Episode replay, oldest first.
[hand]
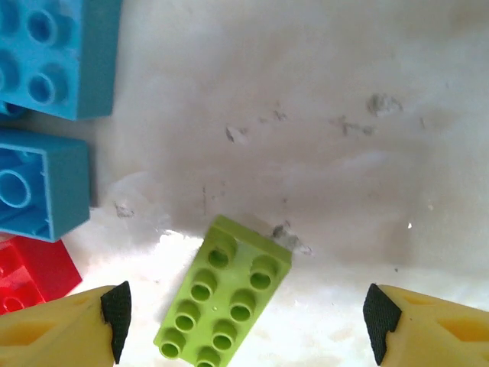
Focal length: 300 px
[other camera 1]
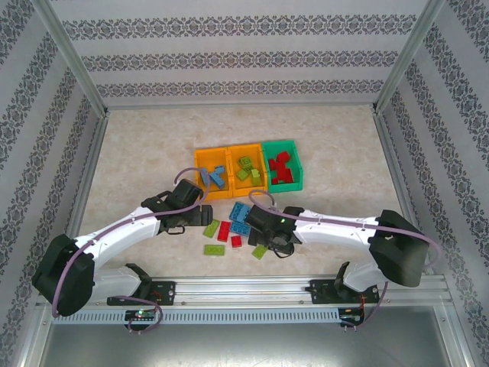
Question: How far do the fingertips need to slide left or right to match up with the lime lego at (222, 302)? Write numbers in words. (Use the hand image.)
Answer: Left nine millimetres.

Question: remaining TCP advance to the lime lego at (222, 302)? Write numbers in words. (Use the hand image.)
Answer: Fifteen millimetres.

